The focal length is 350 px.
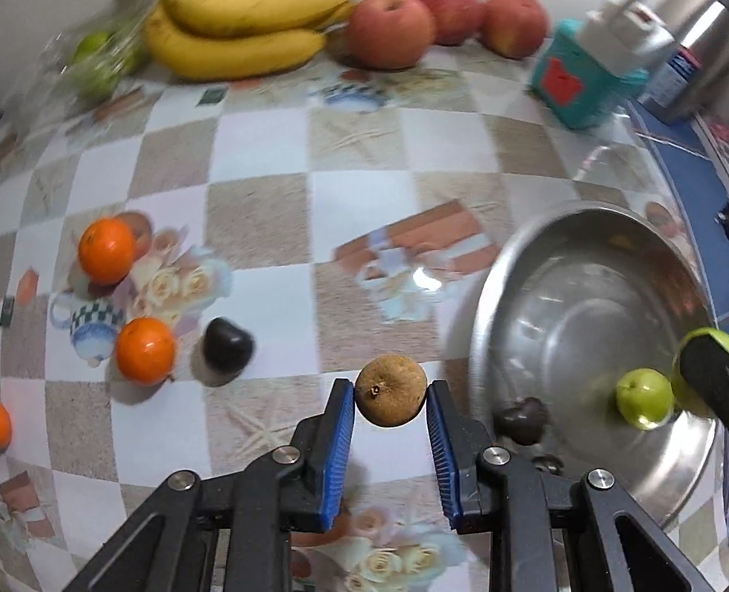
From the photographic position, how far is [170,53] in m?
0.205

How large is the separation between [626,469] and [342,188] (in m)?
0.274

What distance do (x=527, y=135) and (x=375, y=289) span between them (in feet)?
0.606

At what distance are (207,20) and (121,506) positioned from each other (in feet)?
1.123

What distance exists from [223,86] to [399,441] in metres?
0.289

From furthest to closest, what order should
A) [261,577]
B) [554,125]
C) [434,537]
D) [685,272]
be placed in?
[554,125] → [685,272] → [434,537] → [261,577]

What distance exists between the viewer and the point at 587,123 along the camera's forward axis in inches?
9.68

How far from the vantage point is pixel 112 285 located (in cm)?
18.2

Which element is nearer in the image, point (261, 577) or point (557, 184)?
point (261, 577)

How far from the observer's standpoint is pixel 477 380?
0.152 m

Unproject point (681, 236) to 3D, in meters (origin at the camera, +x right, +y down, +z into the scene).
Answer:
(0.310, -0.060, 0.234)

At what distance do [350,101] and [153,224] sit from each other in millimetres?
164

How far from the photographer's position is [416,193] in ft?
0.699

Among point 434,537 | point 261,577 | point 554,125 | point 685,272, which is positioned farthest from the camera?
point 554,125

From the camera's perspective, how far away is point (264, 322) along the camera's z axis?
0.604 feet

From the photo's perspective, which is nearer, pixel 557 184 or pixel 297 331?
pixel 297 331

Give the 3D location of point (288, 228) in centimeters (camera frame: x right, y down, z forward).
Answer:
(-4.5, -3.9, 19.9)

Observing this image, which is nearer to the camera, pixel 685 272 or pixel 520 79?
pixel 685 272

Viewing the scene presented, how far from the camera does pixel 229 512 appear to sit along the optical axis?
6.3 centimetres

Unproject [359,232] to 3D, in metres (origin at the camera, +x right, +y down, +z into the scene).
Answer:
(-0.003, -0.037, 0.202)

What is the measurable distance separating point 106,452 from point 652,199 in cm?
47.8

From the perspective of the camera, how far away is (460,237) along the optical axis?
0.208 m

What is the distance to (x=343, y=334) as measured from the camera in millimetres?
186
